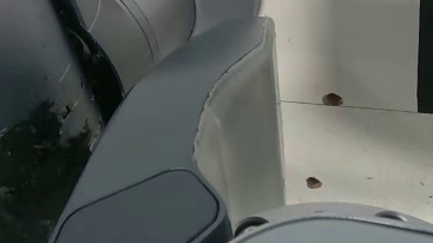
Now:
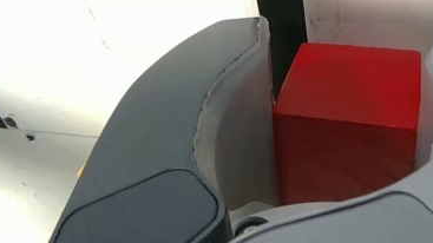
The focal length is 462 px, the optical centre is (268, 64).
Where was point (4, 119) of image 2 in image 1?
out of view
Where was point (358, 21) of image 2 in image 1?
out of view
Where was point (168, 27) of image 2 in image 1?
out of view
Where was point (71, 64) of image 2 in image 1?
out of view
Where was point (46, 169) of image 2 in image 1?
out of view
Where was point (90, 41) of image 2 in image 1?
out of view
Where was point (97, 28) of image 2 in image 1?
out of view
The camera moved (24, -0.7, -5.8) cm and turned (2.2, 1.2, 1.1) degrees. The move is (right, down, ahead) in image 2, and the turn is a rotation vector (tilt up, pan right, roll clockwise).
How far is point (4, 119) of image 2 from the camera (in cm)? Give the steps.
In image 1: out of view, so can't triangulate
Estimated depth ≈ 26.6 cm
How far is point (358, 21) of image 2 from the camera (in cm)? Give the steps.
In image 1: out of view, so can't triangulate
Estimated depth ≈ 17.2 cm
